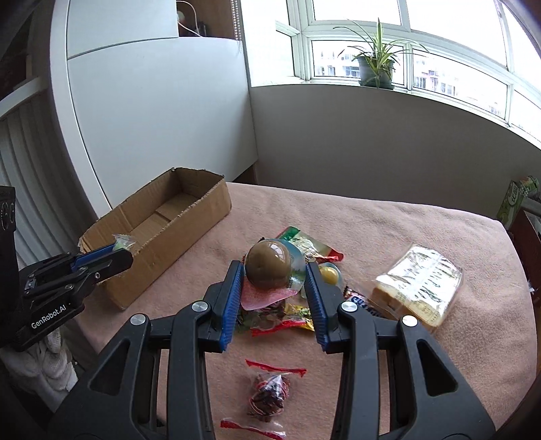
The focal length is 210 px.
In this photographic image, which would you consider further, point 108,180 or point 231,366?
point 108,180

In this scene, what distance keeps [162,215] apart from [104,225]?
123mm

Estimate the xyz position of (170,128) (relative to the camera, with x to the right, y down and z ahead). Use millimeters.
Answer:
(-255, -230, 450)

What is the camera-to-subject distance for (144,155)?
15.88 inches

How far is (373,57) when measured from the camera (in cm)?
43.7

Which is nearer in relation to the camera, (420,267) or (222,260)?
(420,267)

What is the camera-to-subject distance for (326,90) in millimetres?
582

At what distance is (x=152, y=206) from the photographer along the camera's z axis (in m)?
0.381

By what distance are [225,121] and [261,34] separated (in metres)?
0.465

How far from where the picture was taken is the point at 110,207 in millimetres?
344

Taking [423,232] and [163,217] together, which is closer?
[423,232]

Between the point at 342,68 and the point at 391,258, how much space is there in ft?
4.525

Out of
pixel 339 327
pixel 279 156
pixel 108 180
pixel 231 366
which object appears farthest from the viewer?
pixel 279 156

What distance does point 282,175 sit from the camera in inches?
34.12

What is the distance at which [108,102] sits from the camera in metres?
0.275

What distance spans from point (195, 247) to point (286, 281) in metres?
0.231

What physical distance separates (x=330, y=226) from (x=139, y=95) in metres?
0.480

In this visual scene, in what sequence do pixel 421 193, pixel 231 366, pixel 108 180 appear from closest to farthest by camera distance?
pixel 231 366 < pixel 108 180 < pixel 421 193

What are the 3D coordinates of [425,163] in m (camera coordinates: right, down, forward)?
(0.543, -0.191, 0.561)

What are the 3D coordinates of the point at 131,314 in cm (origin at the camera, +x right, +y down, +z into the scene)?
(-18.8, 12.9, 21.5)

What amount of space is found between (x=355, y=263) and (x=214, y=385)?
0.217 metres

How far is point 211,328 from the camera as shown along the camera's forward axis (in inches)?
2.74

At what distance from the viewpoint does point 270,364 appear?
0.168 m
